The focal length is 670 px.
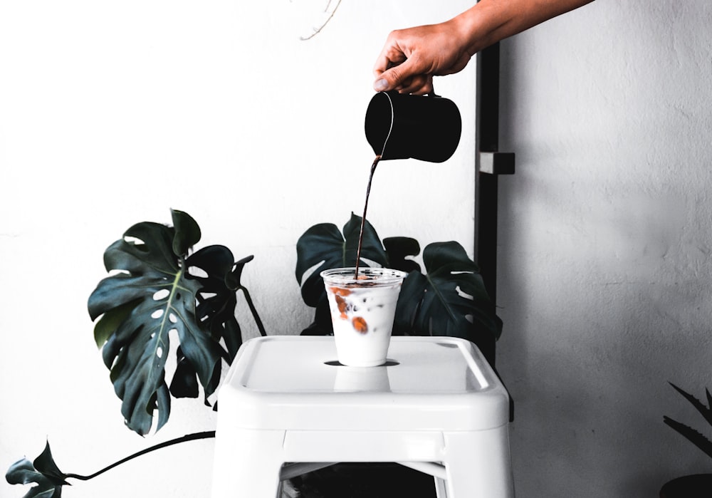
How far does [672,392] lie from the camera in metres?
1.43

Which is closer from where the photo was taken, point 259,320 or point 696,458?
point 259,320

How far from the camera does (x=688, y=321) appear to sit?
55.9 inches

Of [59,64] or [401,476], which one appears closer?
[401,476]

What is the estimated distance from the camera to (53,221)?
1.36 metres

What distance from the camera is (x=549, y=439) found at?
1431mm

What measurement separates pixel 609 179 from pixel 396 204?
44 cm

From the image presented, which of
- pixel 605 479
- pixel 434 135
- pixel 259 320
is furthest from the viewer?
pixel 605 479

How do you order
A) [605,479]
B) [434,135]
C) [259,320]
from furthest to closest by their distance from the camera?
[605,479], [259,320], [434,135]

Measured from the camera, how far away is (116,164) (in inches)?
53.1

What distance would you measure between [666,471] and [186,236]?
1134mm

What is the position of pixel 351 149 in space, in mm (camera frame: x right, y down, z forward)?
(-9, -202, 1357)

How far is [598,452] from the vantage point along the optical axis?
1.44m

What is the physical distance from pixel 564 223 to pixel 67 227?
1023 millimetres

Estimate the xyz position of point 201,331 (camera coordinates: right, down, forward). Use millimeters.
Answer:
(-246, 132, 1062)

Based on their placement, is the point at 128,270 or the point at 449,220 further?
the point at 449,220

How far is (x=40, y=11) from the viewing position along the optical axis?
1312 millimetres

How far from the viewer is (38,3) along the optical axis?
1311 mm

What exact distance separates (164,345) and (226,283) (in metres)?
0.14

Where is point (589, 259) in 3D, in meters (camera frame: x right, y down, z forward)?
(0.49, 0.02, 1.40)

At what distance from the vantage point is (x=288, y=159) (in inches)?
53.3

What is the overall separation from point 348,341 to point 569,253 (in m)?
0.69

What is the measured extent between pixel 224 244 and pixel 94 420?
46 cm
